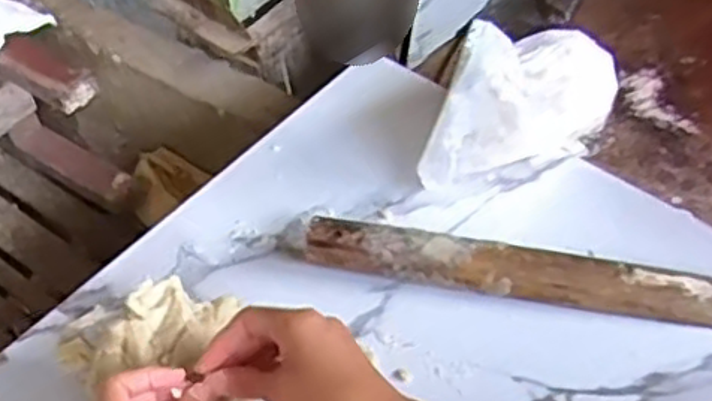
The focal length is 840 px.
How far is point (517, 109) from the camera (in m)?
0.58
